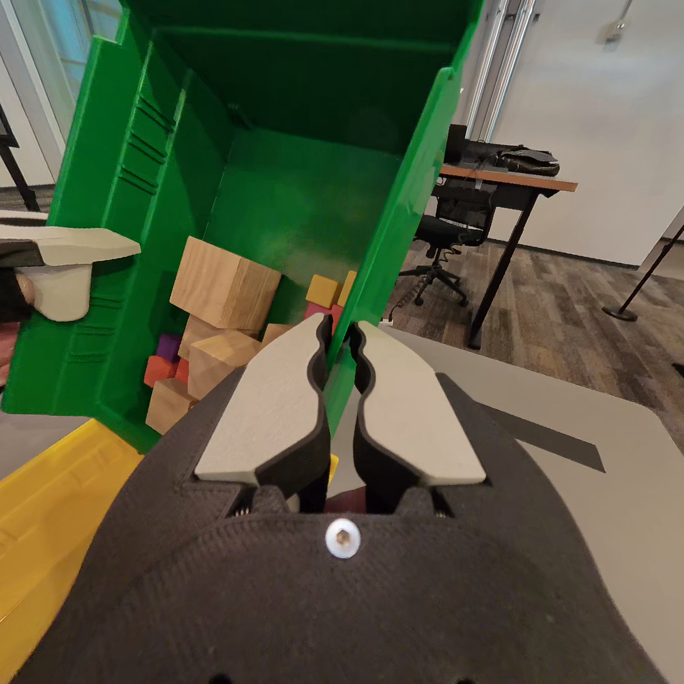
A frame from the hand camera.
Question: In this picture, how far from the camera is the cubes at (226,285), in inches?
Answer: 7.3 inches from the camera.

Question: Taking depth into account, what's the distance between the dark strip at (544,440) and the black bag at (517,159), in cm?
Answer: Around 162.2 centimetres.

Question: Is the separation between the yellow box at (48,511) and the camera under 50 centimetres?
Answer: Yes.

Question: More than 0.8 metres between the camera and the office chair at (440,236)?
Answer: Yes.

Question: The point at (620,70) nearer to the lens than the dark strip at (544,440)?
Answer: No.

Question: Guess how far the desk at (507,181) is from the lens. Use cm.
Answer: 125.9 centimetres, roughly.

